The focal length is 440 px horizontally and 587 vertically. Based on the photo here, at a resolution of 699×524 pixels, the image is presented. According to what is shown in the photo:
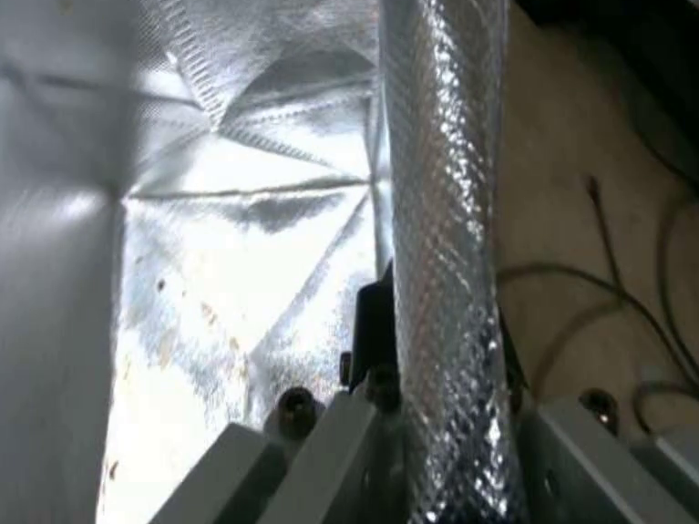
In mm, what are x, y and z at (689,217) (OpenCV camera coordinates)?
(527, -52, 642)

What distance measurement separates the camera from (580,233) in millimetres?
604

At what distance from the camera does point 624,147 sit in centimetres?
68.5

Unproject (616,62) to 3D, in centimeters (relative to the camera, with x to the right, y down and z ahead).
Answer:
(49.0, -27.5, 76.8)

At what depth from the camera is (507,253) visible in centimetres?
57.5

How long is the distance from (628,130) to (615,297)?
0.265 metres

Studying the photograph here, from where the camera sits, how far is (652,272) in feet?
1.940

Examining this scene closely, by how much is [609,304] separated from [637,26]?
0.397m

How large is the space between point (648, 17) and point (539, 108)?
0.242m

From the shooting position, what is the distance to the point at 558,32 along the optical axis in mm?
785

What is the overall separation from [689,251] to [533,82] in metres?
0.309

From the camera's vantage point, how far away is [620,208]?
24.88 inches

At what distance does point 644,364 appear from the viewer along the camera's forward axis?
0.529 metres

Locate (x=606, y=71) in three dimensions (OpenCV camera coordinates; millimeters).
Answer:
(462, -257, 756)

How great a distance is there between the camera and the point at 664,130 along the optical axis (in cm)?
71.1

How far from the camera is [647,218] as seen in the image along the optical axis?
63.0cm
